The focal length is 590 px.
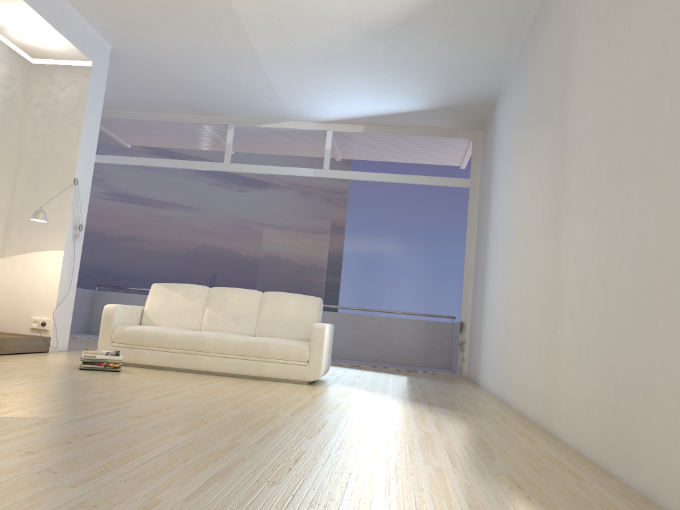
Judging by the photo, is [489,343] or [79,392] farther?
[489,343]

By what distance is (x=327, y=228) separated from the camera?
8.76m

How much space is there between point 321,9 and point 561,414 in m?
4.26

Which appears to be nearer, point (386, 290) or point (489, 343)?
point (489, 343)

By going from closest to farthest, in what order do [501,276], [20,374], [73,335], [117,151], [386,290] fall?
[20,374]
[501,276]
[386,290]
[73,335]
[117,151]

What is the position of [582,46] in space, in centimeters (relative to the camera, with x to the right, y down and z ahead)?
(155, -134, 377)

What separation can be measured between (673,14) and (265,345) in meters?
4.07

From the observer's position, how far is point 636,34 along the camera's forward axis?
9.33 feet

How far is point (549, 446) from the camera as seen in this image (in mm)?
3319

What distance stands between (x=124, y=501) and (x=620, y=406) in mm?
2127

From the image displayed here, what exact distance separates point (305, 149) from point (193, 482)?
8.55m

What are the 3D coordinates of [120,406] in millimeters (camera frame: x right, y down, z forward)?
(-1244, 856, 3338)

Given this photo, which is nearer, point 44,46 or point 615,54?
point 615,54

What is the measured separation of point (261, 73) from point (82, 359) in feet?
13.5

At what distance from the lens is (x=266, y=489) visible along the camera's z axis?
198cm

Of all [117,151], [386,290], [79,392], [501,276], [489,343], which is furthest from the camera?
[117,151]

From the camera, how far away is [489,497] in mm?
2140

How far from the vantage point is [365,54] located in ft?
21.6

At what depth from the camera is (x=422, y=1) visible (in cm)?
542

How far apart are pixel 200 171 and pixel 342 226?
251 inches

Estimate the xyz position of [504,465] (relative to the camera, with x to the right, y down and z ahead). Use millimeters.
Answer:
(757, 968, 2712)

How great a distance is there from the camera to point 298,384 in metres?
5.39

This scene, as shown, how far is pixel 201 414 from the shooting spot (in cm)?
332
